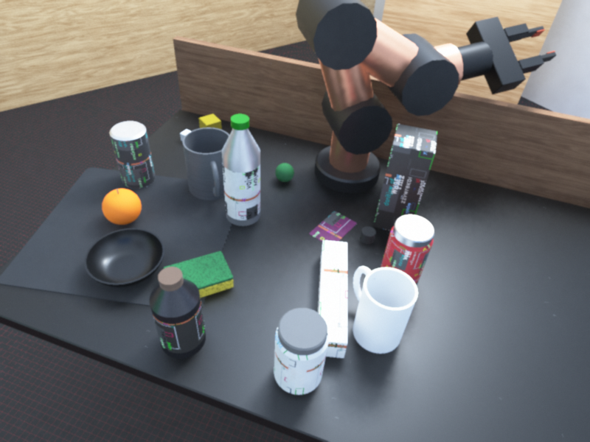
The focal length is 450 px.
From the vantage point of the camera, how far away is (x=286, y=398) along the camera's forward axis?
612 mm

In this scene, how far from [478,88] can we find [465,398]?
7.461 ft

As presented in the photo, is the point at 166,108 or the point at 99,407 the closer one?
the point at 99,407

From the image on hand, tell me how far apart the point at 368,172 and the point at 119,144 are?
494 mm

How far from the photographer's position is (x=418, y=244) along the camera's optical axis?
67.9 cm

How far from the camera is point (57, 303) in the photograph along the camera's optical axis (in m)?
0.704

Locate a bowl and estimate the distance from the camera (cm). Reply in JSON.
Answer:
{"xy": [125, 257], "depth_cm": 77.3}

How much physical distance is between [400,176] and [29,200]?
6.317 feet

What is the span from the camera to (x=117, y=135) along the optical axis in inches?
32.85

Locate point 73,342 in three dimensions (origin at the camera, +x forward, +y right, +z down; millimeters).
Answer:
(656, -323, 178)

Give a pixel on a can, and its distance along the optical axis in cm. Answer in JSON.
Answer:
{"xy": [133, 154], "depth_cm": 85.3}

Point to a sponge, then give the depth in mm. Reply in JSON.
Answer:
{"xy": [207, 273], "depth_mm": 727}

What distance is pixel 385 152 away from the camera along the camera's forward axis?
1063 mm

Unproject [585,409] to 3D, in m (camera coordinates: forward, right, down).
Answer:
(0.624, 0.403, 0.261)

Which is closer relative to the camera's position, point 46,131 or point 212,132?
point 212,132

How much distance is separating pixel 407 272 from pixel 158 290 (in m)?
0.382

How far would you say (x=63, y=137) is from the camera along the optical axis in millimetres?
2468

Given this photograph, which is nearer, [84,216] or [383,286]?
[383,286]

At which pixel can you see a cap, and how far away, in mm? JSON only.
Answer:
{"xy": [367, 235], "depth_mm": 823}

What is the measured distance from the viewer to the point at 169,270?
0.577m

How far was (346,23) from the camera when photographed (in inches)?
27.60
